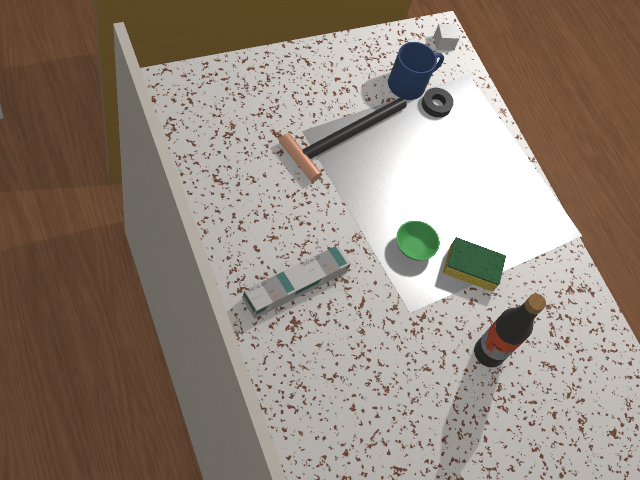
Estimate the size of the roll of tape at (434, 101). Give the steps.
Actual size ≈ 6.2 cm
Edges: (424, 96), (450, 109)
Apparent size = sqrt((450 - 424)^2 + (109 - 96)^2) = 29 px
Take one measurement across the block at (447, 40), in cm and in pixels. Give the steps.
Actual size ≈ 5.5 cm
Edges: (447, 24), (447, 49)
Apparent size = 49 - 24 = 25 px
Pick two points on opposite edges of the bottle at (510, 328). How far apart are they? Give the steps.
Actual size ≈ 5.9 cm
Edges: (499, 317), (523, 341)
Apparent size = sqrt((523 - 499)^2 + (341 - 317)^2) = 34 px
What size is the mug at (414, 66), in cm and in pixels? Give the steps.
Actual size ≈ 12.3 cm
Edges: (399, 97), (426, 45)
Apparent size = sqrt((426 - 399)^2 + (97 - 45)^2) = 59 px
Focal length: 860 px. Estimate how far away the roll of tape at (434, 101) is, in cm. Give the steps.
Distance = focal length * actual size / apparent size = 860 * 6.2 / 29 = 183.9 cm
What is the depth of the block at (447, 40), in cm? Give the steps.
Distance = focal length * actual size / apparent size = 860 * 5.5 / 25 = 189.2 cm
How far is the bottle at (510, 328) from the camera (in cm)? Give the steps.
Distance = focal length * actual size / apparent size = 860 * 5.9 / 34 = 149.2 cm
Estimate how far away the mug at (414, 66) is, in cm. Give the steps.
Distance = focal length * actual size / apparent size = 860 * 12.3 / 59 = 179.3 cm
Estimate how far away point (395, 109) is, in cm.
181.7
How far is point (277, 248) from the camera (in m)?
1.637
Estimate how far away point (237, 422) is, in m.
1.460
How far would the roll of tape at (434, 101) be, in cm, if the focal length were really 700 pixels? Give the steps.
Distance = focal length * actual size / apparent size = 700 * 6.2 / 29 = 149.7 cm
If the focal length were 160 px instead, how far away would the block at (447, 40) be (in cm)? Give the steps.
Distance = focal length * actual size / apparent size = 160 * 5.5 / 25 = 35.2 cm
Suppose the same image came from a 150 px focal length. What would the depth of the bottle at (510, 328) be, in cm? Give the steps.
Distance = focal length * actual size / apparent size = 150 * 5.9 / 34 = 26.0 cm
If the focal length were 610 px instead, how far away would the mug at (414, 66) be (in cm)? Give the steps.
Distance = focal length * actual size / apparent size = 610 * 12.3 / 59 = 127.2 cm
